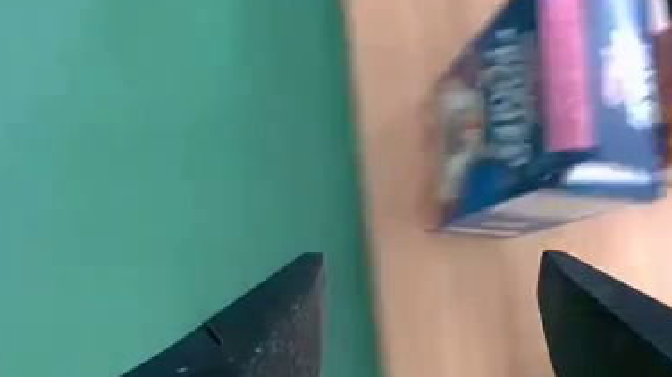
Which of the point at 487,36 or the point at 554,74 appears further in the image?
the point at 487,36

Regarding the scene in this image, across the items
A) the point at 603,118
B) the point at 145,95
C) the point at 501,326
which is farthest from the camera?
the point at 145,95

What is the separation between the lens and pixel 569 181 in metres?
0.162

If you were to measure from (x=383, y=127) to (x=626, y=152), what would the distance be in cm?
14.0

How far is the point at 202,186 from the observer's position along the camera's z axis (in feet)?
1.016

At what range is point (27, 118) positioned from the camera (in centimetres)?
30.2

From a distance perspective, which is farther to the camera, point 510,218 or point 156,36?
point 156,36

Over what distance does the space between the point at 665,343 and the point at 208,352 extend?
2.18 inches

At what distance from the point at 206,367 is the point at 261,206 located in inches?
9.74

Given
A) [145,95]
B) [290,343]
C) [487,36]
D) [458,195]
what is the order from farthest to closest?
[145,95] → [458,195] → [487,36] → [290,343]

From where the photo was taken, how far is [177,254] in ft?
0.988

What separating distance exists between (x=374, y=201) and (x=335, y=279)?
2.23 inches

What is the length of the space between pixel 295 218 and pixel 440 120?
3.72 inches

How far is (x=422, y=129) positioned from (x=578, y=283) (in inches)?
8.08

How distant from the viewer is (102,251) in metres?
0.296

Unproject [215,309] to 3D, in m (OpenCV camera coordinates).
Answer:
(-0.060, 0.061, 0.299)

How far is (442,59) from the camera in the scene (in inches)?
11.77

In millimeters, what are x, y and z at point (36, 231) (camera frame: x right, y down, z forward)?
(-143, 21, 293)

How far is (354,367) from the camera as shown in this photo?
0.304 metres

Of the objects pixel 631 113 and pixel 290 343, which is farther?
pixel 631 113

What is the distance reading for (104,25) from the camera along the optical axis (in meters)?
0.318

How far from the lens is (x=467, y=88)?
0.235m

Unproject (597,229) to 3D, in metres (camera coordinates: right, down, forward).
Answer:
(0.138, 0.022, 0.294)
